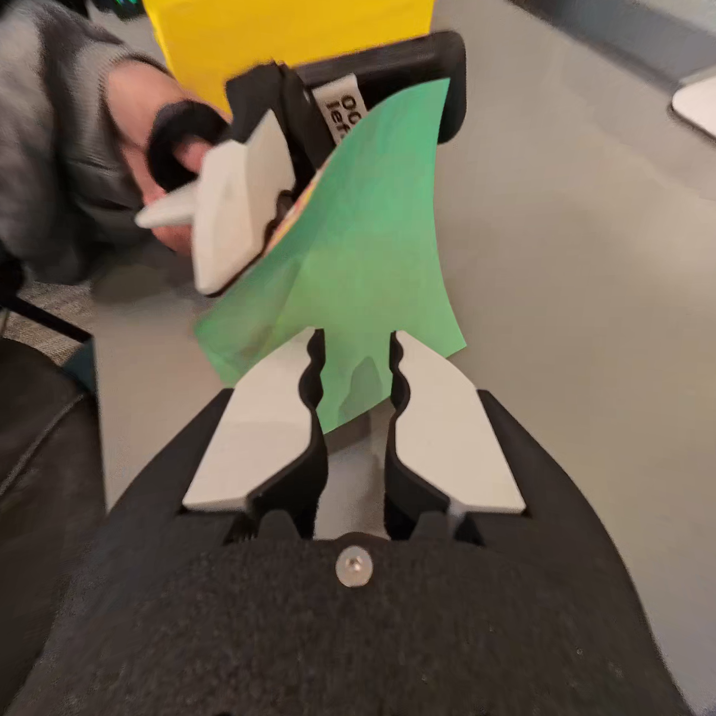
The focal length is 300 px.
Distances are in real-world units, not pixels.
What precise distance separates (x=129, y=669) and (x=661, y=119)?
1.583ft

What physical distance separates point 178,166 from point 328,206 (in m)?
0.075

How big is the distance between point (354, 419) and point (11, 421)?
0.262 meters

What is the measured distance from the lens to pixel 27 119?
0.160 m

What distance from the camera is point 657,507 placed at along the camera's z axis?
0.164 meters

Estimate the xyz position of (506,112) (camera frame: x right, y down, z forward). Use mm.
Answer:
(154, -255, 311)

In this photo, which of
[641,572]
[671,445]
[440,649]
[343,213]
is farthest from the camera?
[671,445]

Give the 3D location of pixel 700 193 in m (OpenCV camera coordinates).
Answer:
(0.281, -0.135, 0.246)

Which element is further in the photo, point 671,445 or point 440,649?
point 671,445

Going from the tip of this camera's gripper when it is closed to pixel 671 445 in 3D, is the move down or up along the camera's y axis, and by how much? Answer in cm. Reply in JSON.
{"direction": "down", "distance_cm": 6.2}

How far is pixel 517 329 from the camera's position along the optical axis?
0.214 m

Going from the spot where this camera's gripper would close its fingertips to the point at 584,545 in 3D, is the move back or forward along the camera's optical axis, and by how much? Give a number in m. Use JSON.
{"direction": "back", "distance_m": 0.087}

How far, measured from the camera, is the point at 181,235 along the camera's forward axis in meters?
0.175

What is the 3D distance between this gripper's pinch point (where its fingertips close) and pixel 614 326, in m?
0.190

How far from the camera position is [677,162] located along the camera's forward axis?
26.2 cm

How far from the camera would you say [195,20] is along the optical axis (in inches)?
10.15

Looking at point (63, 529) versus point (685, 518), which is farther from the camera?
point (63, 529)

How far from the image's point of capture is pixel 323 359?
0.419ft

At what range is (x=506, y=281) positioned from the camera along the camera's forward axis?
23.0 centimetres

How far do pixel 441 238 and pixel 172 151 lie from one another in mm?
195

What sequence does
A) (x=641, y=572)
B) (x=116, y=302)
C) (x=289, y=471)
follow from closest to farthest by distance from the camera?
(x=289, y=471), (x=641, y=572), (x=116, y=302)

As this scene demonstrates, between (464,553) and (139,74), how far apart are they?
0.801 ft

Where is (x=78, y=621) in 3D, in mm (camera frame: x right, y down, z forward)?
(-43, 40, 46)

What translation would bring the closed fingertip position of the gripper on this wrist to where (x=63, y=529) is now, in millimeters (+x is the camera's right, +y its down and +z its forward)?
(-195, 125, 57)

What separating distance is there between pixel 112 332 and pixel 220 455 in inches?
9.59

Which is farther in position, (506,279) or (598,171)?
(598,171)

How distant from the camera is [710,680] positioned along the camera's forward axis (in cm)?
13.6
